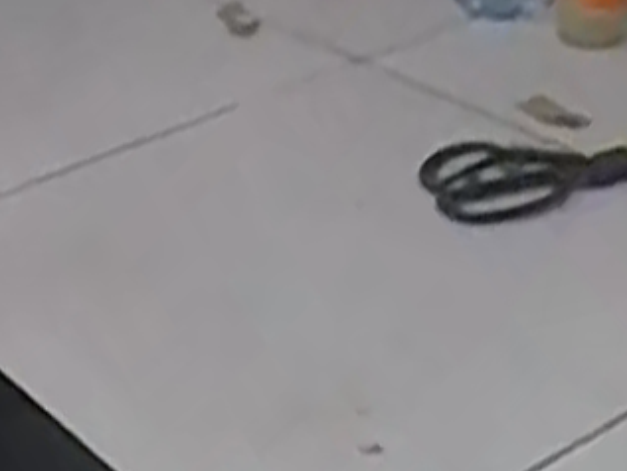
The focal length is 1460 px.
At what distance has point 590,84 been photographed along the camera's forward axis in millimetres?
1005

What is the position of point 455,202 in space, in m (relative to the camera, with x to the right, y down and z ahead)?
(0.083, -0.019, 0.882)

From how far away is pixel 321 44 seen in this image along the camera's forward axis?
1108 mm

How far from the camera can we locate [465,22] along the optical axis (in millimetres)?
1137

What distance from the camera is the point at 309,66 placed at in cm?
108.4

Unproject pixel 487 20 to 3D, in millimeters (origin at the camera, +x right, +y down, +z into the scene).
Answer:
(131, -163, 1151)

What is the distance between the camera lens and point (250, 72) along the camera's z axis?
1062mm

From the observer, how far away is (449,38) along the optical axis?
1111 millimetres

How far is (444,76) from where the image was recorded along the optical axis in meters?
1.065

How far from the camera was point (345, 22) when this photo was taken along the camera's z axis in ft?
3.665

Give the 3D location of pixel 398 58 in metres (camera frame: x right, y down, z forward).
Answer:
(0.059, -0.126, 1.069)

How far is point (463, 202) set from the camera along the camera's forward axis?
2.876 feet
